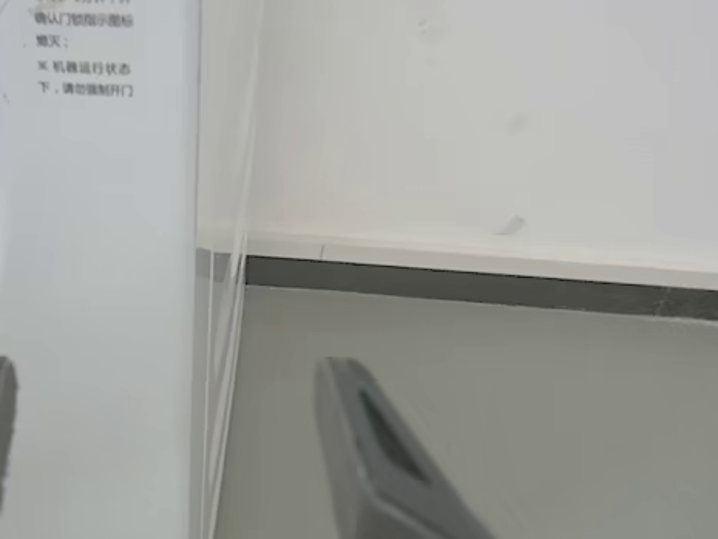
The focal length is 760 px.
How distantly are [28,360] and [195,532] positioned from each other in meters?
0.15

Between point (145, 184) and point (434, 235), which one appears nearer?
point (145, 184)

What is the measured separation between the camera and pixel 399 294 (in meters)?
1.00

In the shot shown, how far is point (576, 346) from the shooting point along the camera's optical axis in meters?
0.95

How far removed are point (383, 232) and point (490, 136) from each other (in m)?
0.16

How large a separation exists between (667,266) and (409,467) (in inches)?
37.34

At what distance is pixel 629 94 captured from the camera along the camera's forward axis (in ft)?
2.86

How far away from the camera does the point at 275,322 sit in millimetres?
930

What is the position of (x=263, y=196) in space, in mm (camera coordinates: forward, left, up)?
(929, 115, 89)

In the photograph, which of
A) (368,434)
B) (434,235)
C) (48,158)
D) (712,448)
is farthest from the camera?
(434,235)

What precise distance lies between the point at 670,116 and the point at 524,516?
1.436 feet

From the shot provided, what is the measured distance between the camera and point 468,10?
2.697ft

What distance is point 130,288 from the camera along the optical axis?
10.43 inches

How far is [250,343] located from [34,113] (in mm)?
674

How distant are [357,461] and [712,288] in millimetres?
981

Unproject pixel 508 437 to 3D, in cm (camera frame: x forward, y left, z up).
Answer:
(81.4, -14.6, -16.9)

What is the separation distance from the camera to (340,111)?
87.5 centimetres

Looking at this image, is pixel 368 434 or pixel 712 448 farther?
pixel 712 448

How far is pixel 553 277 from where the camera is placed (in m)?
0.98

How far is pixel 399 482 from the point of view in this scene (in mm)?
88

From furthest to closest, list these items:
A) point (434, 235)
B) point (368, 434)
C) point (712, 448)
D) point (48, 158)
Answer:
1. point (434, 235)
2. point (712, 448)
3. point (48, 158)
4. point (368, 434)

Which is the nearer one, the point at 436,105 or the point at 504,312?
the point at 436,105

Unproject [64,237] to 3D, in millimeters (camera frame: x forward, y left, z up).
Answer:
(251, 101, 13)
